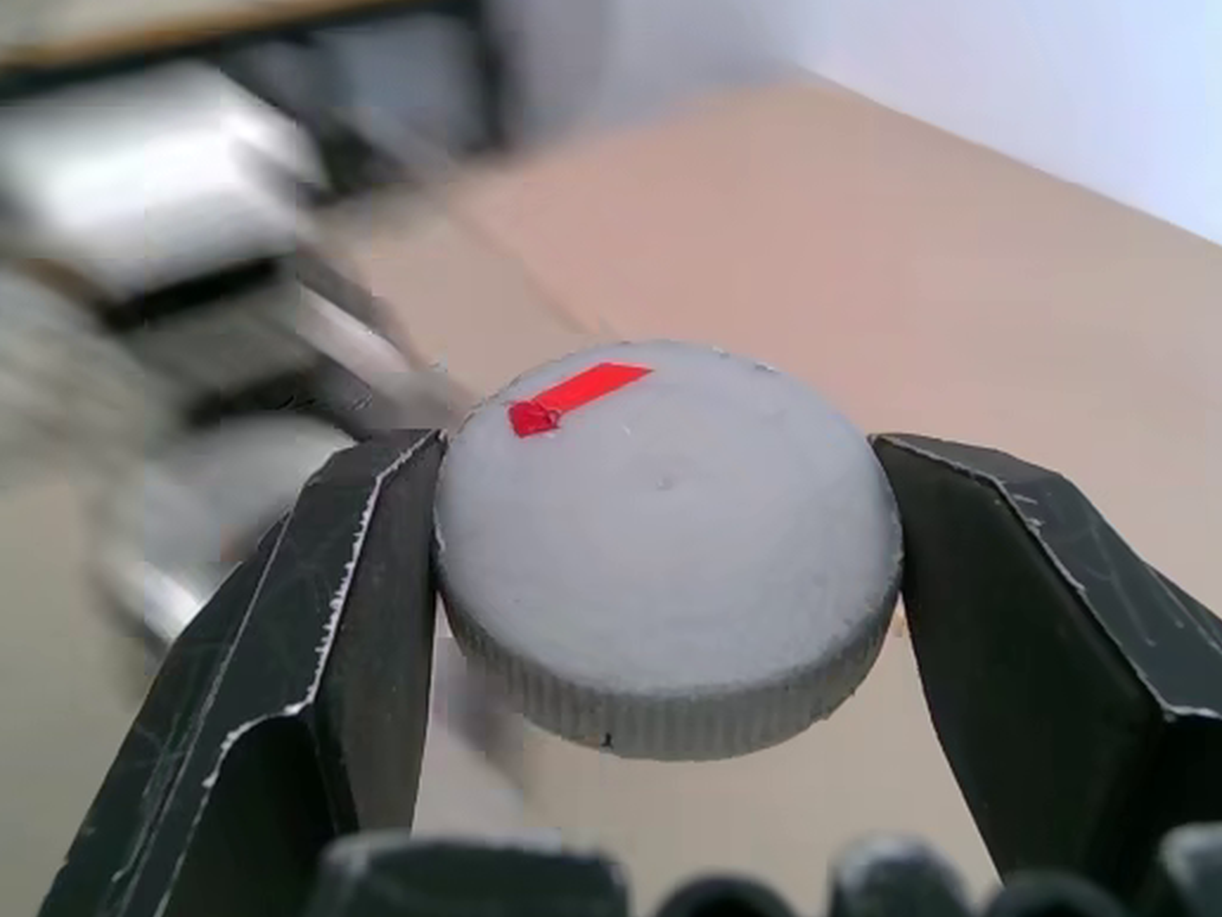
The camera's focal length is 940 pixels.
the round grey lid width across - 4.6cm.
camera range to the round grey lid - 9.2cm.
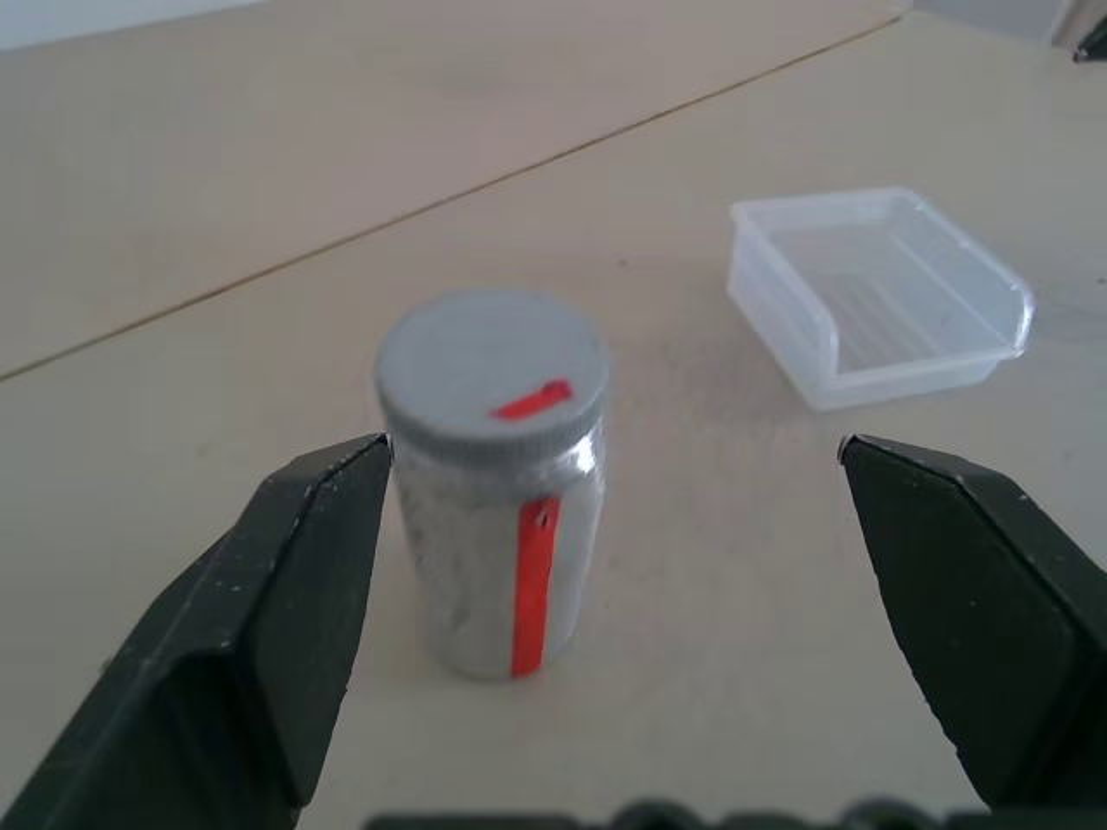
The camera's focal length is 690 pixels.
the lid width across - 4.6cm.
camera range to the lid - 13.5cm.
